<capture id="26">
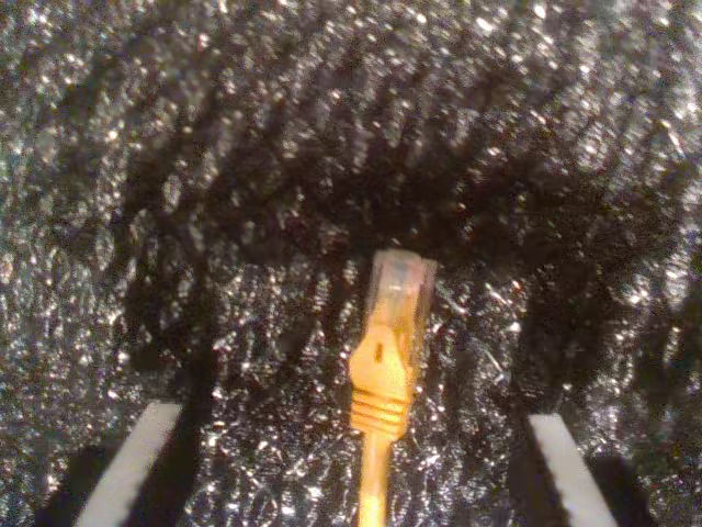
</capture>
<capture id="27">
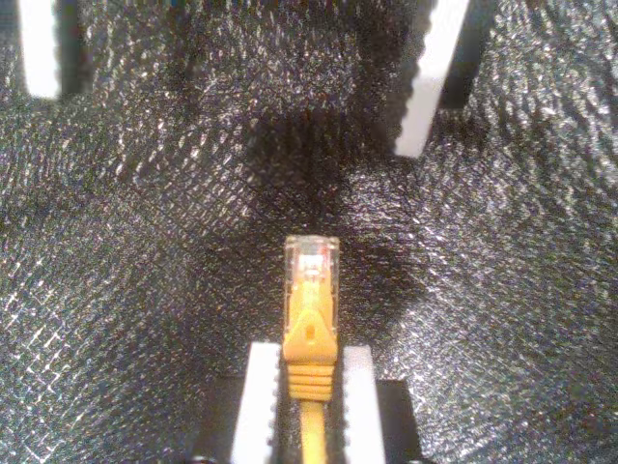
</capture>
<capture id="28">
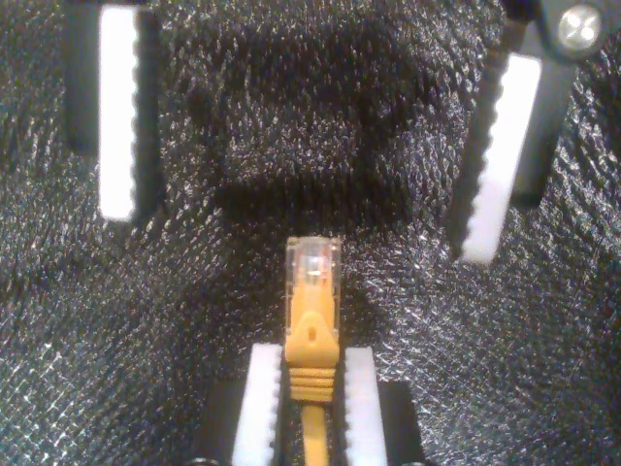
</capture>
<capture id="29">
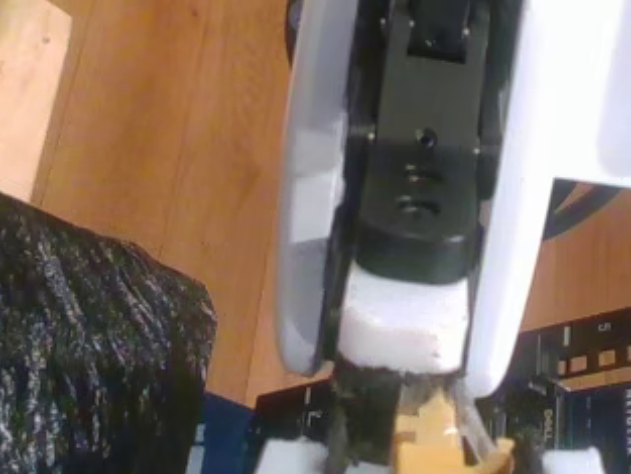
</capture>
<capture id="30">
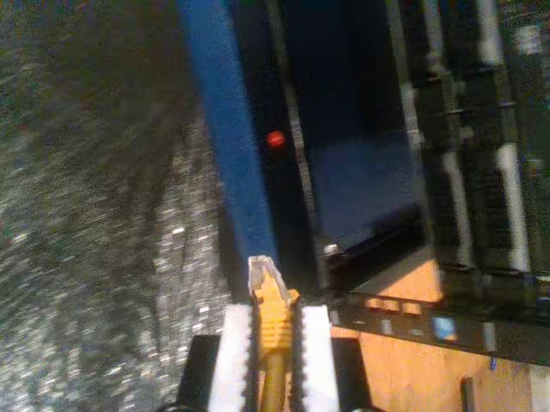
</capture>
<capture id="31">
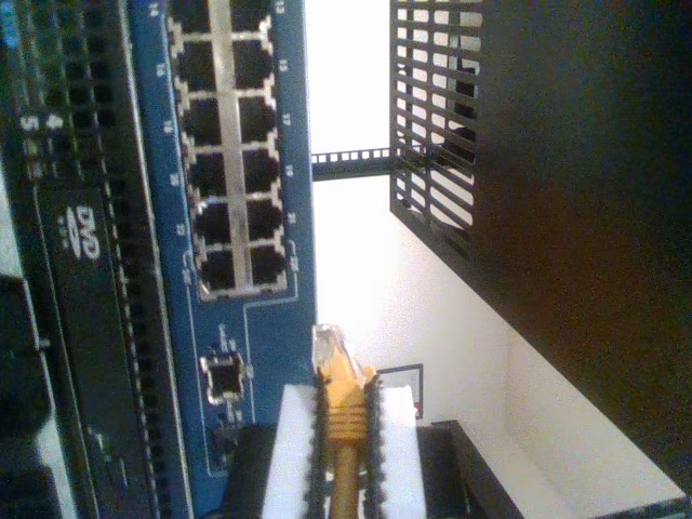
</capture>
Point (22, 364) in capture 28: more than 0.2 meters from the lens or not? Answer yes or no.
yes
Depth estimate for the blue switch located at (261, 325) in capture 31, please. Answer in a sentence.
The camera is separated from the blue switch located at (261, 325) in capture 31 by 0.199 meters.
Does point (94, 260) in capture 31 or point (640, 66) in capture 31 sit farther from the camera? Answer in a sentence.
Looking at point (94, 260) in capture 31 and point (640, 66) in capture 31, the one further back is point (640, 66) in capture 31.
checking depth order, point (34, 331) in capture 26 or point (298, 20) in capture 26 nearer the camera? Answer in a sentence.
In the depth comparison of point (34, 331) in capture 26 and point (298, 20) in capture 26, the closer one is point (298, 20) in capture 26.
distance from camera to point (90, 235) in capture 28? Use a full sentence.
The distance between the camera and point (90, 235) in capture 28 comes out to 0.399 meters.
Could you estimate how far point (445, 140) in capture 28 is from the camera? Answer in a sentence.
Looking through the camera, point (445, 140) in capture 28 is about 0.399 meters away.
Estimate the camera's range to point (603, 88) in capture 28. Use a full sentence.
The distance between the camera and point (603, 88) in capture 28 comes out to 0.402 meters.
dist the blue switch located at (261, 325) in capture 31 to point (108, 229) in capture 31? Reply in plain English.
Straight-line distance, the blue switch located at (261, 325) in capture 31 to point (108, 229) in capture 31: 0.054 meters.
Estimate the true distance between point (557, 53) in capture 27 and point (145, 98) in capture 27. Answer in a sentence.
Point (145, 98) in capture 27 lies at a distance from point (557, 53) in capture 27 of about 0.244 meters.
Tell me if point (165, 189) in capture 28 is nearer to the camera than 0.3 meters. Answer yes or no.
no
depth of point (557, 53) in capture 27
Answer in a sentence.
The camera is separated from point (557, 53) in capture 27 by 0.343 meters.
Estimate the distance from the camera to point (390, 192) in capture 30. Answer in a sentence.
From the lens, point (390, 192) in capture 30 is about 0.555 meters away.
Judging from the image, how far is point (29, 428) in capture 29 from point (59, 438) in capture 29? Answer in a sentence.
A straight line from point (29, 428) in capture 29 to point (59, 438) in capture 29 would be 0.016 meters long.
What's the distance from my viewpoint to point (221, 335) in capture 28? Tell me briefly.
The depth of point (221, 335) in capture 28 is 0.388 meters.
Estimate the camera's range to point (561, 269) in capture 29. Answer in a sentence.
Along the camera's viewing axis, point (561, 269) in capture 29 is 2.740 meters out.
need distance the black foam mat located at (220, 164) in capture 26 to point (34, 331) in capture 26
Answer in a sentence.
Measured point to point, the black foam mat located at (220, 164) in capture 26 and point (34, 331) in capture 26 are 0.054 meters apart.
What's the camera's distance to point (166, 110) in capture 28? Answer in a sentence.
Relative to the camera, point (166, 110) in capture 28 sits at a depth of 0.406 meters.
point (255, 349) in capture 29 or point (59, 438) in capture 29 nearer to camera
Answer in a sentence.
Between point (59, 438) in capture 29 and point (255, 349) in capture 29, the nearer to the camera turns out to be point (59, 438) in capture 29.
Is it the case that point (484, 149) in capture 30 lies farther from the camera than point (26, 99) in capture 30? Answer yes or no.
yes
